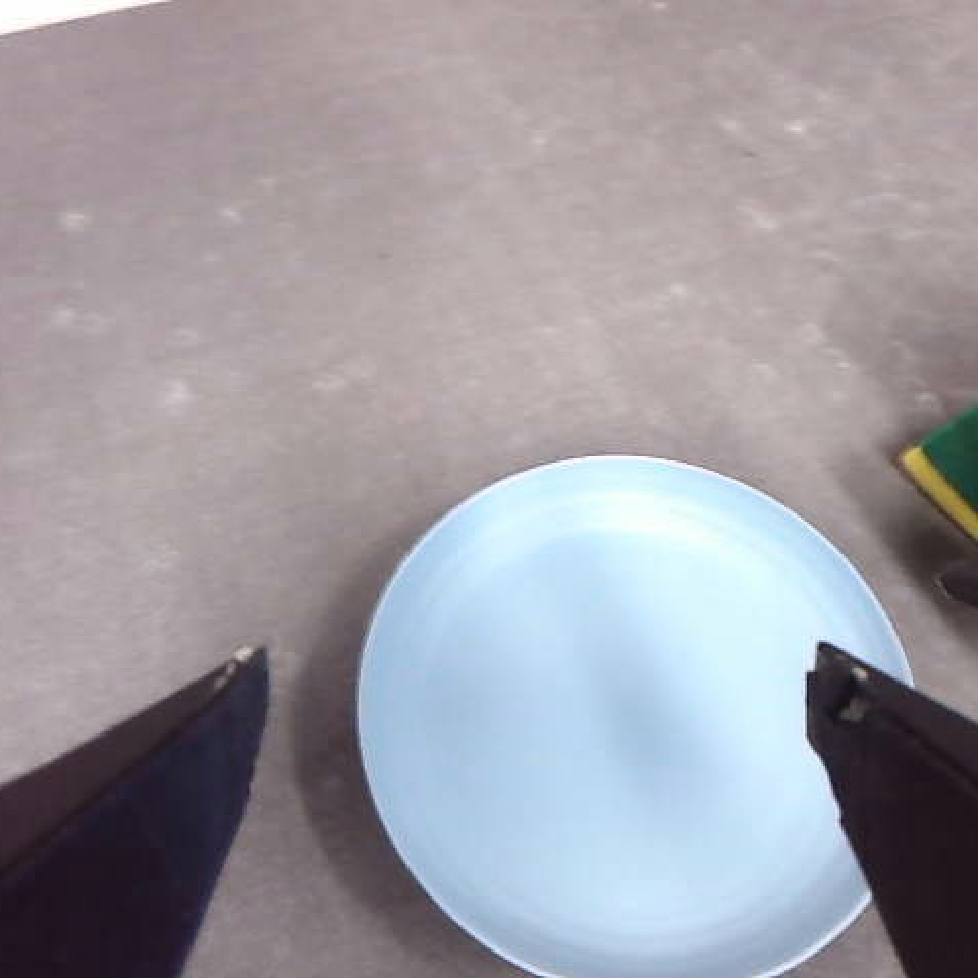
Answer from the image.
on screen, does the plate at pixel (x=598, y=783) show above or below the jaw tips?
In the picture, the plate at pixel (x=598, y=783) is below the jaw tips.

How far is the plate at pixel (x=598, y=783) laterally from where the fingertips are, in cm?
Roughly 2.1 centimetres to the right.

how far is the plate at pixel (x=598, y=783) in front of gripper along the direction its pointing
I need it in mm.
Close to 161 millimetres.

